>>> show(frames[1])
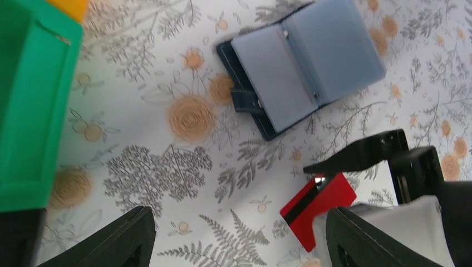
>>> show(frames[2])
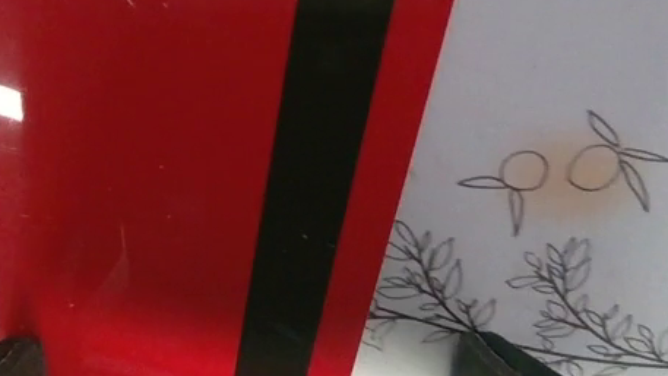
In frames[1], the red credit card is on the right.
